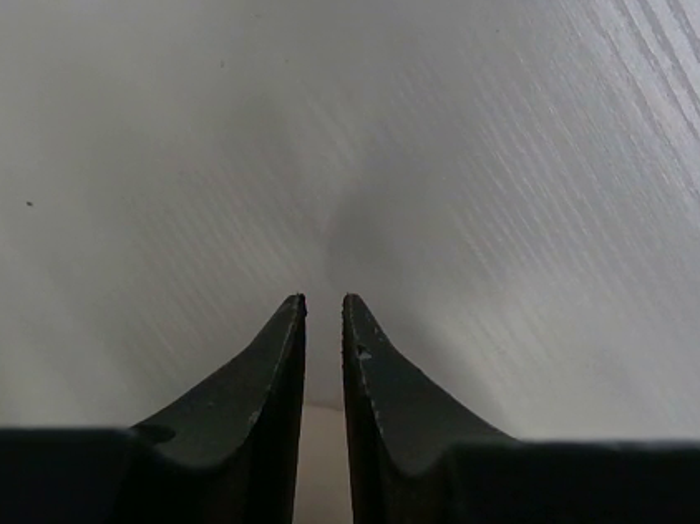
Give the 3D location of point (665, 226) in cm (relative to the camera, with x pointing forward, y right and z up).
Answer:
(14.5, 7.0, 0.8)

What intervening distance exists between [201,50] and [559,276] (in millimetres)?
101

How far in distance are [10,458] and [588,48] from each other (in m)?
0.132

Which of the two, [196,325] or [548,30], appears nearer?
[548,30]

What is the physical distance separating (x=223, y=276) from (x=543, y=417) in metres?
0.092

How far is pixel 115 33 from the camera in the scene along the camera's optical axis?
6.06 inches

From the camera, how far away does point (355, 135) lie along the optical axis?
0.497 ft

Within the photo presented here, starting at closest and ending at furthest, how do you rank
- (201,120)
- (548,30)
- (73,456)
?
(73,456) < (548,30) < (201,120)

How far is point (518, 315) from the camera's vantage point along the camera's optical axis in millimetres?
162

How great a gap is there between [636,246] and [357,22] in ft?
0.264

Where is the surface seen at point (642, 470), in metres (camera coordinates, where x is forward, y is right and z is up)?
(0.034, 0.015, -0.011)

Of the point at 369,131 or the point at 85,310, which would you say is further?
the point at 85,310

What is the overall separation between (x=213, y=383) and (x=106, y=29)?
0.340 ft

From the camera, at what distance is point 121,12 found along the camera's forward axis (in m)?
0.151

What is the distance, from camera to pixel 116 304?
0.187 meters

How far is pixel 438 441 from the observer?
7.4 cm

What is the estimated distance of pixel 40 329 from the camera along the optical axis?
197 mm

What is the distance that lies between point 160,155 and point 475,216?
0.265 feet

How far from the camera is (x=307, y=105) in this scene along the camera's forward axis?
0.151 m

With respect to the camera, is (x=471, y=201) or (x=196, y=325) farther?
(x=196, y=325)

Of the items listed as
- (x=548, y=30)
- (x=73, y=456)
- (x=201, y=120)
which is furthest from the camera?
(x=201, y=120)

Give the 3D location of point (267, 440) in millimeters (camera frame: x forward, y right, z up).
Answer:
(77, -10, -21)

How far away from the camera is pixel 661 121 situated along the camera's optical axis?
0.136 metres
